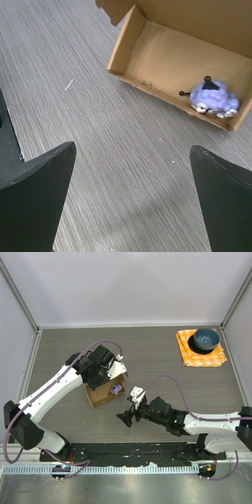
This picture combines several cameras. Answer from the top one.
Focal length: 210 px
What is the depth value of the box at (176, 52)?
About 0.290 metres.
Roughly how far is the box at (176, 52) from the small purple toy at (213, 97) in the actual scene?
About 0.097 metres.
camera to the small purple toy at (213, 97) distance pls
About 0.232 metres.
The surface at (126, 143) — depth?
About 0.280 metres.
distance the surface at (184, 228) and the surface at (193, 143)
About 0.105 metres.
